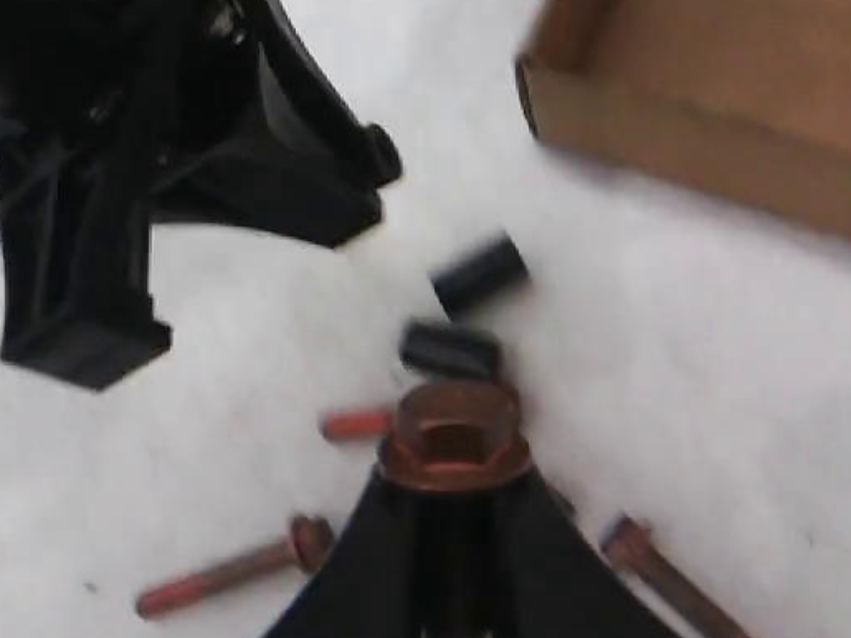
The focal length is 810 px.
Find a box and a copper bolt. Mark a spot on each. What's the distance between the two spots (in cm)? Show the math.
Box: pixel (767, 58), depth ≈ 28.7 cm
Copper bolt: pixel (309, 541), depth ≈ 26.5 cm
Gap across the image ≈ 22.6 cm
Depth gap = 28.7 - 26.5 = 2.2 cm
Straight-line distance = √(gap across the image² + depth gap²) = √(22.6² + 2.2²) = 22.7 cm
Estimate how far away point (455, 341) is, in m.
0.272
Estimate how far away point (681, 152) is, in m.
0.252
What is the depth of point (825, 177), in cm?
23.7
